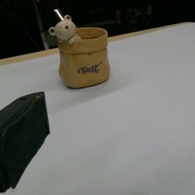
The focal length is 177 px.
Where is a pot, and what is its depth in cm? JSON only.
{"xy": [84, 57], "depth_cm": 25.5}
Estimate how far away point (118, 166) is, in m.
0.172
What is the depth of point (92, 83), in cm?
28.5
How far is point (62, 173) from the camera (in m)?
0.166
